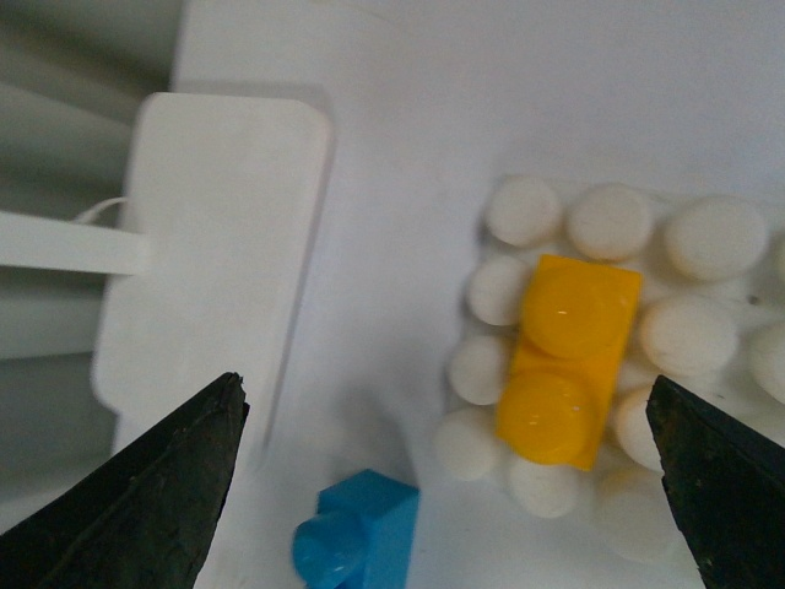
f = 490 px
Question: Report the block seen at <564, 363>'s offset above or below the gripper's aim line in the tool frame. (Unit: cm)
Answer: down: 3.0 centimetres

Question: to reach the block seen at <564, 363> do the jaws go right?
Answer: yes

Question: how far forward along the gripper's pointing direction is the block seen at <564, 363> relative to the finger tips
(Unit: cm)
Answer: ~4.8 centimetres

